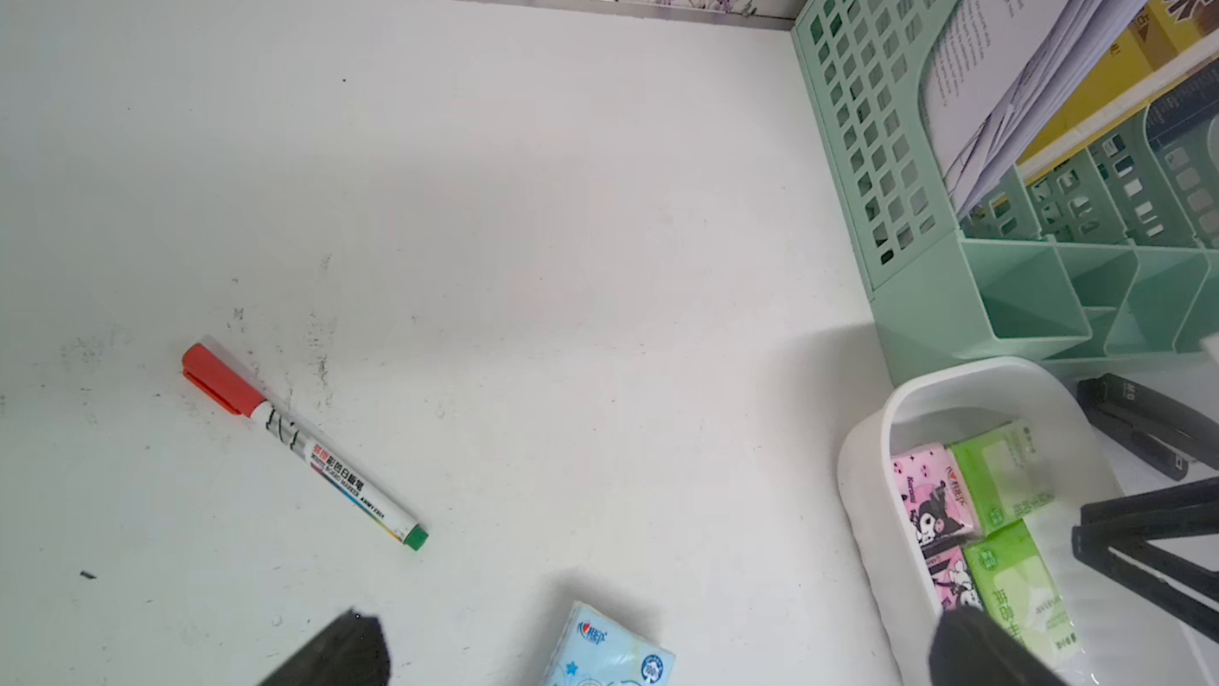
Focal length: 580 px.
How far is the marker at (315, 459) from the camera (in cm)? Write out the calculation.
Actual span: about 14.2 cm
Edge pixels: (184, 353), (421, 545)
Span in the image = sqrt((421 - 184)^2 + (545 - 353)^2) = 305 px
Distance from the camera = focal length * actual span / span in the image = 580 * 14.2 / 305 = 27.0 cm
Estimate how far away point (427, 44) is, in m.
0.41
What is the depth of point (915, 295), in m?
0.40
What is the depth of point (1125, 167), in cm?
48.6
